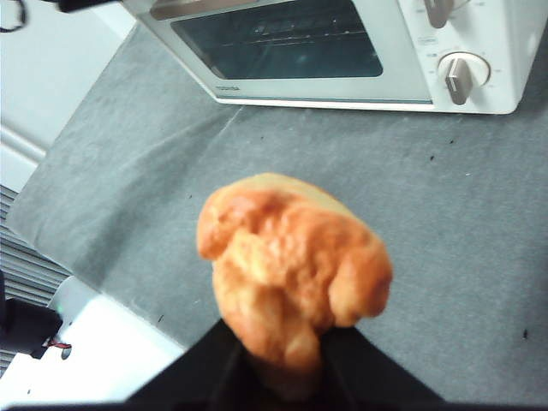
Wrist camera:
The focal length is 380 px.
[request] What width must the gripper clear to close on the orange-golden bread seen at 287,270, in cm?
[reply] About 4.3 centimetres.
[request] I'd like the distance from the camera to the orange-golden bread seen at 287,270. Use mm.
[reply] About 83 millimetres.
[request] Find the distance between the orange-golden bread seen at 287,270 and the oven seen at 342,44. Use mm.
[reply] About 301 millimetres.
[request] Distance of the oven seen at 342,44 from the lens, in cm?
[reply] About 33.6 centimetres.
